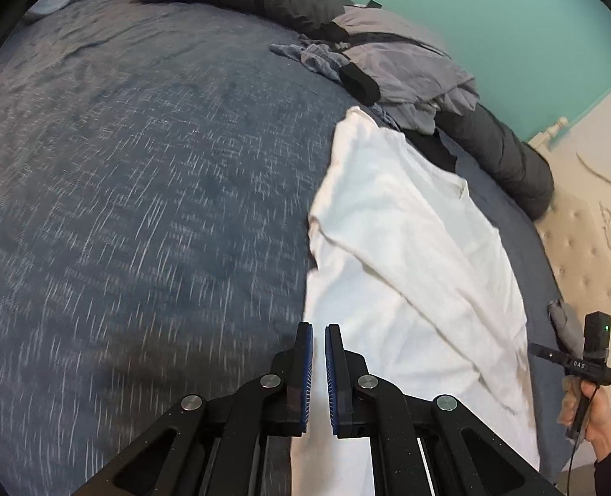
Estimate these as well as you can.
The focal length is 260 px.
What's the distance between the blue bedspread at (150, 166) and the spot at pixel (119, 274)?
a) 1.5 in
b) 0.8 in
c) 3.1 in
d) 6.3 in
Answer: c
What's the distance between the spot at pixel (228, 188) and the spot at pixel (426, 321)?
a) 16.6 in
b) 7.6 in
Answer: b
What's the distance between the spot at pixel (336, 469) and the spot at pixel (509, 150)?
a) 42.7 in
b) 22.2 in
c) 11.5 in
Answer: a
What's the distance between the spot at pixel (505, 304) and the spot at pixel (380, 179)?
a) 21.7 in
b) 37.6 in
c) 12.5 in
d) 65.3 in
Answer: c
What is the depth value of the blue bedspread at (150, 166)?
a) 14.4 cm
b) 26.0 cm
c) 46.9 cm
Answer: a
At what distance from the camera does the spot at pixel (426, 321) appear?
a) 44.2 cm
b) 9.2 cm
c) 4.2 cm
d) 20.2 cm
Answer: d
